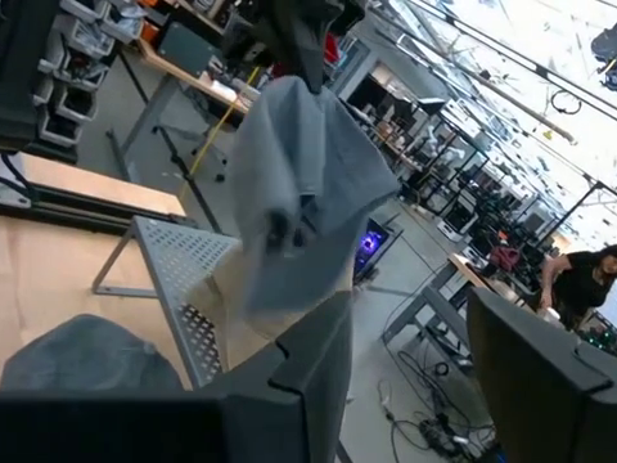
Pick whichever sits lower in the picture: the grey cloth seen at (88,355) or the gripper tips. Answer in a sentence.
In the picture, the grey cloth seen at (88,355) appears lower than the gripper tips.
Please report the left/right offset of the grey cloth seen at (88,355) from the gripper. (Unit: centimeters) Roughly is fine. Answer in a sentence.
With respect to the gripper tips, the lateral displacement of the grey cloth seen at (88,355) is 30 centimeters to the left.
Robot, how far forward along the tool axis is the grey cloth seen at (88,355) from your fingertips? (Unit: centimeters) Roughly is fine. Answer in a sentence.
Depth-wise, along the approach, the grey cloth seen at (88,355) lies in front of the fingers by 25 centimeters.
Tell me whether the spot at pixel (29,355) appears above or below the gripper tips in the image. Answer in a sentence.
The spot at pixel (29,355) appears below the gripper tips in the image.
